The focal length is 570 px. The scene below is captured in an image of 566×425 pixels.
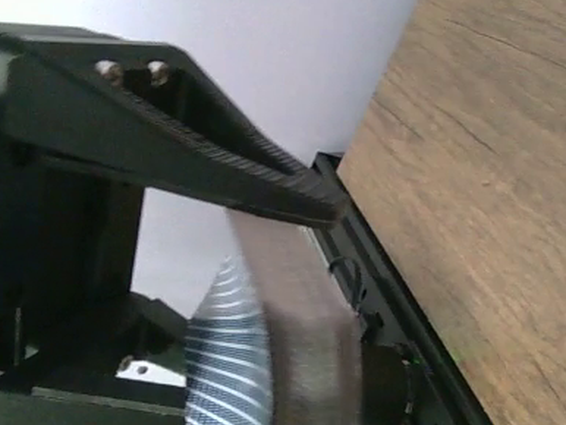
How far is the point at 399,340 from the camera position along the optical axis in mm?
411

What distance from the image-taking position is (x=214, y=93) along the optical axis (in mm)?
164

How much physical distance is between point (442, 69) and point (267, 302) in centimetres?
39.8

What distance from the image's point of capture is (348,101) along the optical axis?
615 mm

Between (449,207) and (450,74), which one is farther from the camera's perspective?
(450,74)

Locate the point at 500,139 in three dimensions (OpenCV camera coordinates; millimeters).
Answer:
(143, -47, 372)

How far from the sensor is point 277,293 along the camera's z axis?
3.91 inches

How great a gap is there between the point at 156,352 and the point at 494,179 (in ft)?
0.865

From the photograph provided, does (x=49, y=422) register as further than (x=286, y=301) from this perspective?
Yes

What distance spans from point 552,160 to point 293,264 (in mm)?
269

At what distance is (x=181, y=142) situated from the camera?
128mm

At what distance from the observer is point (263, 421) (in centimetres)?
9.6

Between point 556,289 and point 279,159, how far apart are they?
0.735 feet

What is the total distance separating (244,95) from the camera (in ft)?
1.933

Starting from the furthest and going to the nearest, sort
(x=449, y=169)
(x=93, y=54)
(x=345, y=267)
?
(x=345, y=267)
(x=449, y=169)
(x=93, y=54)

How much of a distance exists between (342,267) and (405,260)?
0.307 feet

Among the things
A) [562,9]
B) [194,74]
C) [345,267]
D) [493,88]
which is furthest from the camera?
[345,267]

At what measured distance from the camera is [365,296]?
469 millimetres

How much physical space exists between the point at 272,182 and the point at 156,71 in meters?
0.050

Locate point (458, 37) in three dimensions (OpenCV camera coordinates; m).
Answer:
(0.134, -0.133, 0.440)

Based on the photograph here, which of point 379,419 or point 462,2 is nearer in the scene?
point 379,419

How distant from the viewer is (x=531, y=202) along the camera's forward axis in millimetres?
335

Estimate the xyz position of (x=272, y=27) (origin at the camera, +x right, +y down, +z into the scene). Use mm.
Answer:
(-9, -175, 559)
